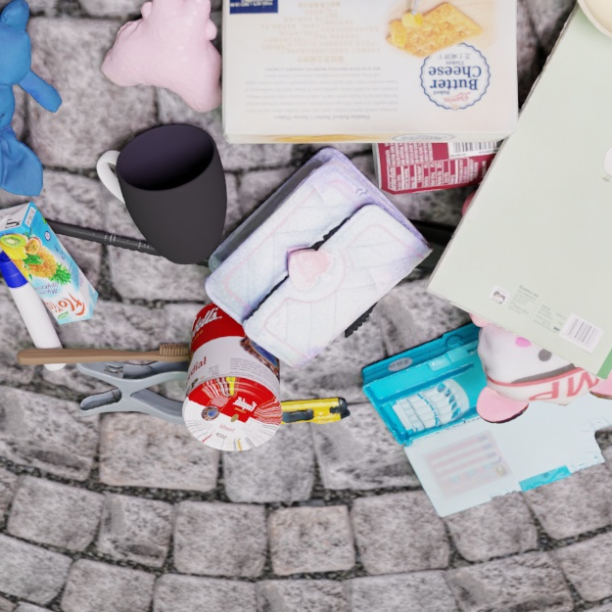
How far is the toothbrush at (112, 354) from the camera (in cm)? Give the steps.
Edges: (17, 357), (190, 351)
True span parallel to the image plane ≈ 16.8 cm
Span in the image = √((190 - 17)² + (357 - 351)²) = 173 px
Focal length ≈ 900 px
Depth = focal length × true span / span in the image = 900 × 16.8 / 173 = 87.4 cm
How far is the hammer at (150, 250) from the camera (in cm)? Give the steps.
Edges: (49, 226), (366, 321)
True span parallel to the image plane ≈ 30.0 cm
Span in the image = √((366 - 49)² + (321 - 226)²) = 331 px
Depth = focal length × true span / span in the image = 900 × 30.0 / 331 = 81.6 cm
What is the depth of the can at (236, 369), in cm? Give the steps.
Edges: (214, 304), (214, 449)
True span parallel to the image plane ≈ 13.3 cm
Span in the image = 449 - 304 = 145 px
Depth = focal length × true span / span in the image = 900 × 13.3 / 145 = 82.6 cm
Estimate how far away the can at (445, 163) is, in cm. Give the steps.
Edges: (372, 153), (498, 149)
True span parallel to the image plane ≈ 10.0 cm
Span in the image = √((498 - 372)² + (153 - 149)²) = 126 px
Depth = focal length × true span / span in the image = 900 × 10.0 / 126 = 71.4 cm
